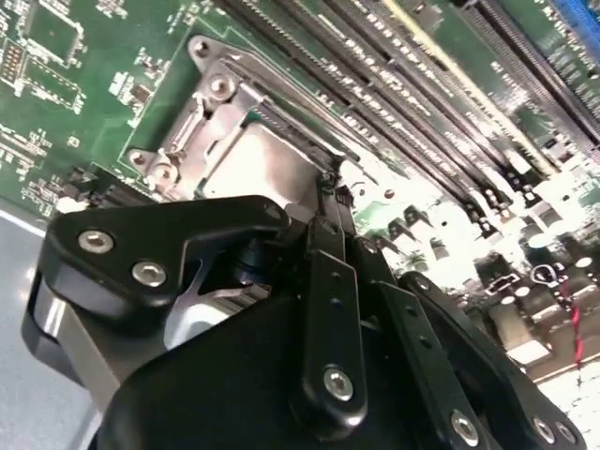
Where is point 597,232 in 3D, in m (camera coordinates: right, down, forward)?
(0.138, 0.004, 0.170)

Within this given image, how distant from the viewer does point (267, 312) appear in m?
0.082

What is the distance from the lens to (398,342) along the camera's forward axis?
0.269 feet

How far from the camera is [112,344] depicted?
67 mm

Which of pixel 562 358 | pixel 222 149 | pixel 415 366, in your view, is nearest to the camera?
pixel 415 366

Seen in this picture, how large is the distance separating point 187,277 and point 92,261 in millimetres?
28

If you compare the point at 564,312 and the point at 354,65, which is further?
the point at 564,312

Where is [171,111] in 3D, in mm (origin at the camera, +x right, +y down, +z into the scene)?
(-51, -44, 146)

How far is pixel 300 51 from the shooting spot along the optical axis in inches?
5.03

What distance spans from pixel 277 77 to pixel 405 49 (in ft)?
0.149

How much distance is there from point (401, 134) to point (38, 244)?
0.174 meters

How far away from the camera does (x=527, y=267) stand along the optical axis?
0.183 m

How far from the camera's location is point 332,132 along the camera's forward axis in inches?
5.74

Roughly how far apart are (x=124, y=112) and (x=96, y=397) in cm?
11.7

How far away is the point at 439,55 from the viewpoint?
127 mm

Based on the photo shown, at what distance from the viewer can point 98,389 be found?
0.213ft

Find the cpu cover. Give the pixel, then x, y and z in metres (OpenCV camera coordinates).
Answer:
(202,123), at (-0.037, -0.038, 0.142)

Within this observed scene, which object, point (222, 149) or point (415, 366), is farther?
point (222, 149)
